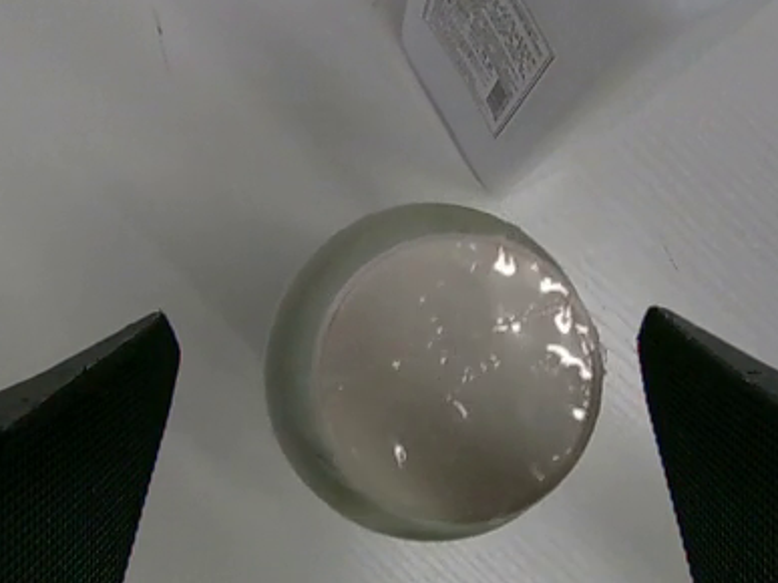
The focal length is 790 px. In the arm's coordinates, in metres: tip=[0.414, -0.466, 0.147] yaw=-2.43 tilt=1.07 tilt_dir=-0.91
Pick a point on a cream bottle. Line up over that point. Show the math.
Cream bottle: at (439, 368)
Where the gripper would land: (405, 328)
Gap right in the image ≈ 0.003 m
Gap up in the image ≈ -0.008 m
Image right, in the arm's axes = (cos(yaw), sin(yaw)) = (cos(-2.43), sin(-2.43)) = (-0.757, -0.653)
Image up, in the arm's axes = (-sin(yaw), cos(yaw)) = (0.653, -0.757)
Move = gap right × image right + gap up × image up = 0.003 × (-0.757, -0.653) + (-0.008) × (0.653, -0.757) = (-0.007, 0.004) m
Target = tip + move = (0.414, -0.466) + (-0.007, 0.004) = (0.407, -0.462) m
Distance to move = √((-0.007)² + 0.004²) = 0.008 m
Lined up before the move (within 0.02 m)? 0.008 < 0.02, so yes
